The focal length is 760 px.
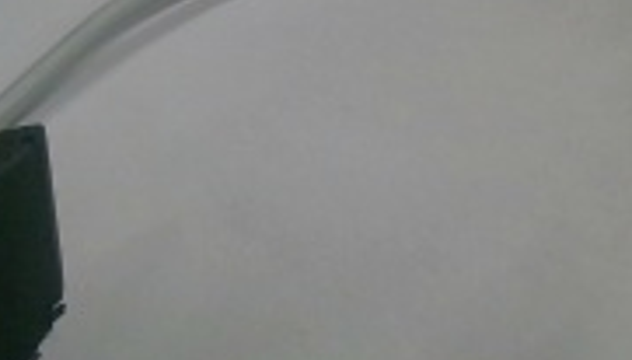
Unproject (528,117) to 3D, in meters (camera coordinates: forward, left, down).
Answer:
(0.239, -0.068, -0.020)

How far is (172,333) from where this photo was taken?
0.175 m

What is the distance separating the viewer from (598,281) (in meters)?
0.199

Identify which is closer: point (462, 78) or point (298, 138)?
point (298, 138)

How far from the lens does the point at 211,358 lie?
0.173m

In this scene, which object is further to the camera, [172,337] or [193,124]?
[193,124]

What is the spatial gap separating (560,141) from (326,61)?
0.257 feet

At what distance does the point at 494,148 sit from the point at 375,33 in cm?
6.1

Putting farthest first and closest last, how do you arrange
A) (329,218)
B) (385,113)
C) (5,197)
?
1. (385,113)
2. (329,218)
3. (5,197)

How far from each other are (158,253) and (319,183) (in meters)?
0.047

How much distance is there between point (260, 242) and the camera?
0.639ft

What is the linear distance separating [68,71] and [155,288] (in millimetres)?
81

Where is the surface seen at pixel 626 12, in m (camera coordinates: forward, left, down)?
(0.288, -0.123, -0.066)

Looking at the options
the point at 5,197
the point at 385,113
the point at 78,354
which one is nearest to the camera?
the point at 5,197

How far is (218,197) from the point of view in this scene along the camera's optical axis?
20.3cm

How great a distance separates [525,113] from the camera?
0.786 feet

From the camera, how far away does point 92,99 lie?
22.0cm

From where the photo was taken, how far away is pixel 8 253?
82 mm

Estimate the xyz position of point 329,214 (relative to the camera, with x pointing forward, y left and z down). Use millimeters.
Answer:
(203, -4, 9)

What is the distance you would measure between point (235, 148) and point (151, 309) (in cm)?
5.5

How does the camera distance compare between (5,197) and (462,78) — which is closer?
(5,197)

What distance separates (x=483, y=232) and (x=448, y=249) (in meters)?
0.013

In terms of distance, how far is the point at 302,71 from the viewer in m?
0.240
